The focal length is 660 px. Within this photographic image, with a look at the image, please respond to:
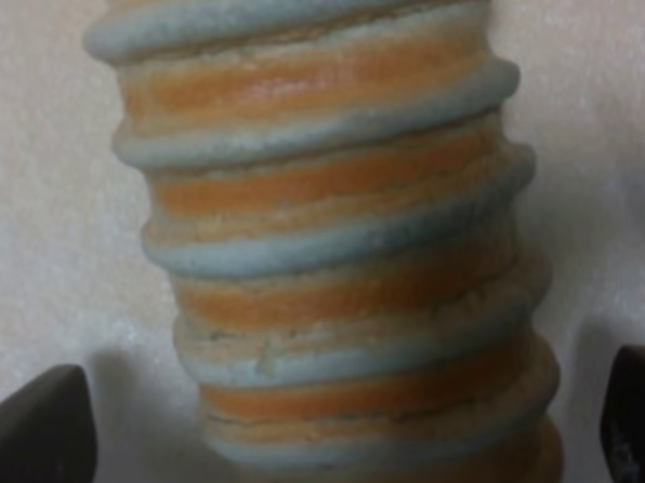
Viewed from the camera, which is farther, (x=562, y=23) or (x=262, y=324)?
(x=562, y=23)

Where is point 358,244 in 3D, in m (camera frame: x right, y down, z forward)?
(0.005, 0.000, 0.083)

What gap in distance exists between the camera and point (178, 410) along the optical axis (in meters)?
0.131

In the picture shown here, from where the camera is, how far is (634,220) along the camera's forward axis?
0.431 feet

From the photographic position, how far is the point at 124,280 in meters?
0.122

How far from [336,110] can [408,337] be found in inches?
1.22

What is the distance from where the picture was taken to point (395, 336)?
0.284 feet

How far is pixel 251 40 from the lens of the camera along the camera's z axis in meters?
0.080

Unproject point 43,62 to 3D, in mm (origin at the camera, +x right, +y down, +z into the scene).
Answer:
(-47, -30, 110)

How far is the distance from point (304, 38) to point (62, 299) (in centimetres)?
7.2

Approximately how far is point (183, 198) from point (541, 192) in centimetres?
7.3

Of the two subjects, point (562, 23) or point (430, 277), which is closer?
point (430, 277)

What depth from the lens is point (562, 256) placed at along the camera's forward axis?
0.433 feet

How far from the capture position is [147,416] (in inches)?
5.14

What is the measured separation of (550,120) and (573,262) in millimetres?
29

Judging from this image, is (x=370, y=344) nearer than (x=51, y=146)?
Yes

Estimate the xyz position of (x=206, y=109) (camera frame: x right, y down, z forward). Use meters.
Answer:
(-0.015, -0.017, 0.083)

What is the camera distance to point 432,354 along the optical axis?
8.8 cm

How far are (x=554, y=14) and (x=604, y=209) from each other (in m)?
0.039

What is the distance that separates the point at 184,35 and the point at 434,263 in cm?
4.3

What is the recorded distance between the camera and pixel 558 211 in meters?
0.129
